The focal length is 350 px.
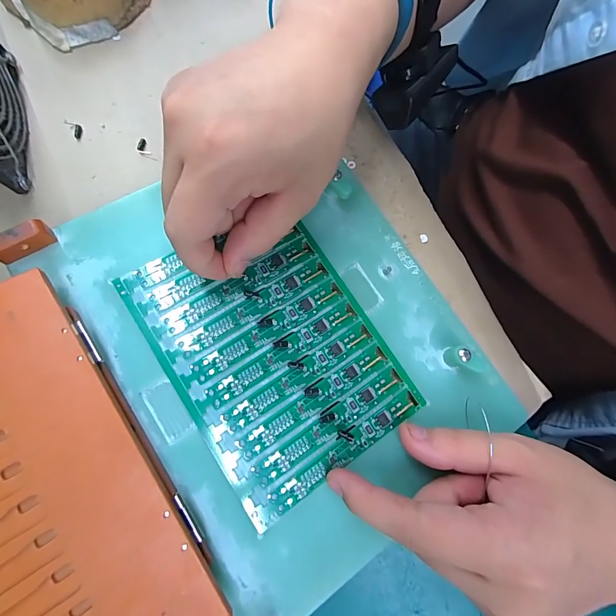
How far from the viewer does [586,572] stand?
0.509 ft

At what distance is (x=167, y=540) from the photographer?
0.162m

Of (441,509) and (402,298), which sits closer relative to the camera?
(441,509)

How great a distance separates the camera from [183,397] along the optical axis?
20.2 centimetres

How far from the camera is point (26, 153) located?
26.2 centimetres

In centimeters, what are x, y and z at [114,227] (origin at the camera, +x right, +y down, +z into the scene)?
(-11.8, -4.9, 21.7)

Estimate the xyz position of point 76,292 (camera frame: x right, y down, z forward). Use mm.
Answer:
(-133, -9, 204)

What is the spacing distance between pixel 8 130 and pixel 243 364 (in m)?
0.233

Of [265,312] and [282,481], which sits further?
[265,312]

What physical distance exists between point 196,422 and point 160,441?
0.067ft

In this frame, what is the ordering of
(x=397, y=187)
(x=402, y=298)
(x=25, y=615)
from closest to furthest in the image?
1. (x=25, y=615)
2. (x=402, y=298)
3. (x=397, y=187)

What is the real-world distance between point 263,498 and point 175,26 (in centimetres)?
35.0

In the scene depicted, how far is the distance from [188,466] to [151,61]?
0.295 meters

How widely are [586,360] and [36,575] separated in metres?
0.372

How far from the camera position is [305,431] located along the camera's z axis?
204mm

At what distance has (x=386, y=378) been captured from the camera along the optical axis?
8.68 inches

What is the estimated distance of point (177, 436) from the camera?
0.641 feet

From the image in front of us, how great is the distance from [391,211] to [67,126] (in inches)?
9.87

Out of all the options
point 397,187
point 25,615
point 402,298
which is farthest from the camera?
point 397,187

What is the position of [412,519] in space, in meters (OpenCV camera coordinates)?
(0.049, 0.098, 0.164)

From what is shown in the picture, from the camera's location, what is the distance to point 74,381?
0.579 feet

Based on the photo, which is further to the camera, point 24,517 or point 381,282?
point 381,282

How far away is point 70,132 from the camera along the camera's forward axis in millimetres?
266
